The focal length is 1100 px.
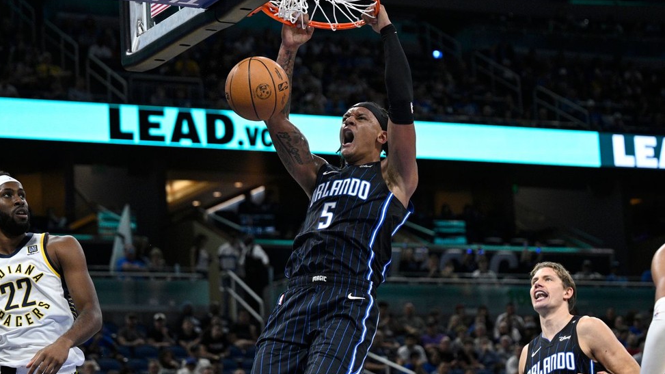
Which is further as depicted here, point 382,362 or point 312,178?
point 382,362

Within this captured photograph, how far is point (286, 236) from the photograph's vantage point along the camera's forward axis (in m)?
24.2

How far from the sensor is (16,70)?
23.0 meters

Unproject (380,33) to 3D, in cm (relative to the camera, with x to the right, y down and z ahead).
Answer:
(27, -88, 627)

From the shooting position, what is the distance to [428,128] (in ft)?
84.6

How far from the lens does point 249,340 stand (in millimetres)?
17431

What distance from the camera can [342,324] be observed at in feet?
18.4

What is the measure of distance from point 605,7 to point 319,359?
29236 mm

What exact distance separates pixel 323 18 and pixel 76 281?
330cm

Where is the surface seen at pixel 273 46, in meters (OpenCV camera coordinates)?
(-1.48, -3.50, 27.53)

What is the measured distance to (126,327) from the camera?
16776 millimetres

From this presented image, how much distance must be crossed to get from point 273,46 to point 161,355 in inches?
525

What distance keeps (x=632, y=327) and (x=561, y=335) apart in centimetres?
1407

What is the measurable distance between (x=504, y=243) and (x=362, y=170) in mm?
20822

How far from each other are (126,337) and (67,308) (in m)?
10.7

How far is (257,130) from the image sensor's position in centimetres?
2418

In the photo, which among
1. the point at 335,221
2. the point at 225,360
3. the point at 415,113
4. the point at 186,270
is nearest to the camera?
the point at 335,221

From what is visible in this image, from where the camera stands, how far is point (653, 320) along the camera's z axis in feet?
14.3

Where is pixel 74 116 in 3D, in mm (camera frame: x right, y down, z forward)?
(-5289, -1441, 22665)

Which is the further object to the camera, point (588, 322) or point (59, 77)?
point (59, 77)

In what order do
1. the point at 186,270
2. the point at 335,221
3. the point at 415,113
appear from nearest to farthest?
the point at 335,221 < the point at 186,270 < the point at 415,113

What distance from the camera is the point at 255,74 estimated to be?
6.25m

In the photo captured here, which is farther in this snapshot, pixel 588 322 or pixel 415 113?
pixel 415 113
